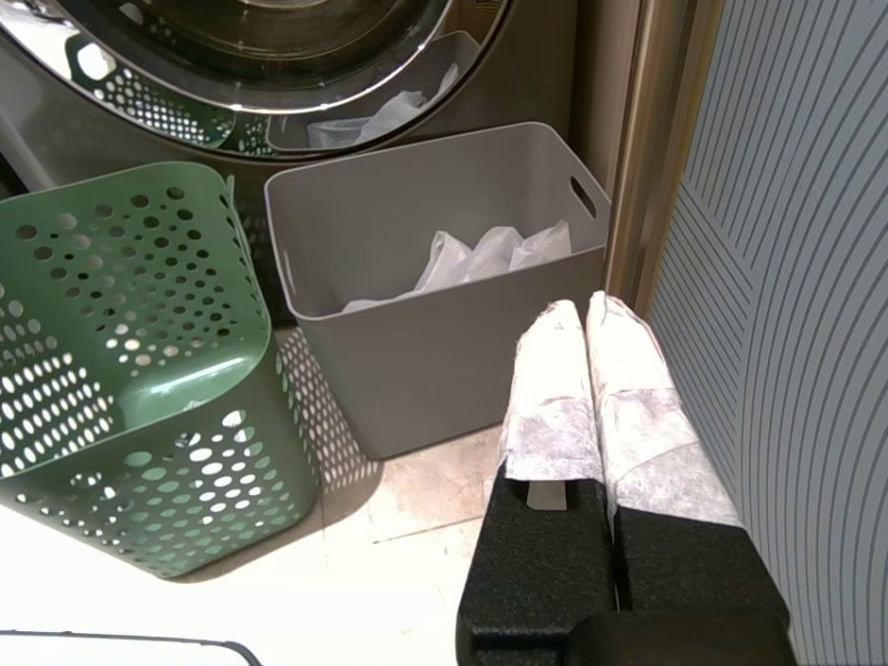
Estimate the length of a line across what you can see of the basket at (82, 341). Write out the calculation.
Real size ~ 42.2 cm
Edges: (36, 193), (156, 576)
Apparent size = sqrt((156 - 36)**2 + (576 - 193)**2) = 401 px
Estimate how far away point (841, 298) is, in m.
0.314
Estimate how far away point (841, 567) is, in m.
0.355
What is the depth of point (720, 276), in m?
0.412
